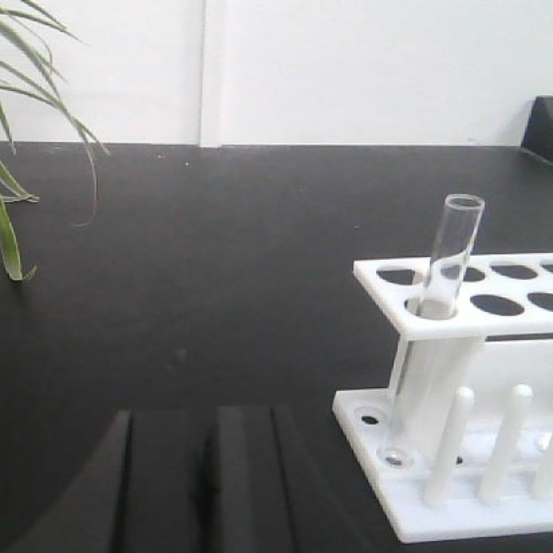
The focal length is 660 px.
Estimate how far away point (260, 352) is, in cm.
43.4
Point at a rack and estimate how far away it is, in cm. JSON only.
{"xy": [534, 363], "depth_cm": 32.7}
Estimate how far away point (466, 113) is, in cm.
87.7
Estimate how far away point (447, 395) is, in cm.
32.4
